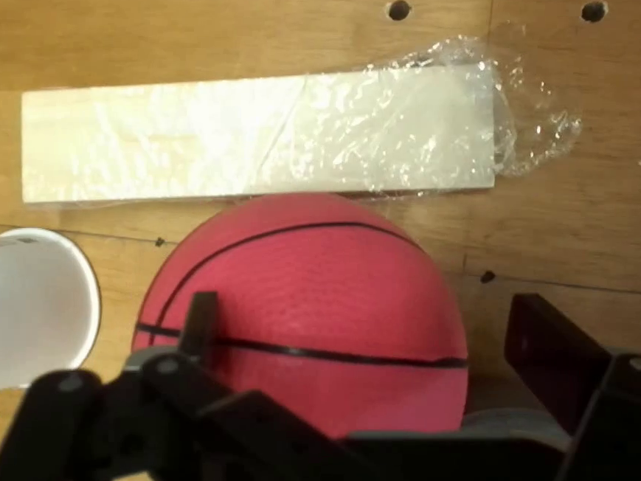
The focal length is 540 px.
- depth check: the basketball located at column 321, row 286 vs the point at column 50, row 40, which is farther
Return JSON.
- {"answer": "point at column 50, row 40"}
- Checking: how far is the tabletop located at column 631, row 190 from my camera right now? Use cm. Return JSON.
- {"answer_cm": 23.9}
- Say how far the tabletop located at column 631, row 190 is from the point at column 482, row 291. Use cm. Return JSON.
- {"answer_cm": 7.2}
- Estimate the camera's range to the point at column 482, row 291. Use cm. Return JSON.
- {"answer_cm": 24.8}
- Of the point at column 172, row 293 and the point at column 638, row 403, which has the smaller depth? Return JSON.
- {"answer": "point at column 638, row 403"}
- How far apart, point to point, are the basketball located at column 321, row 286 and the point at column 38, row 332? Use cm. Return JSON.
- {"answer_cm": 15.9}
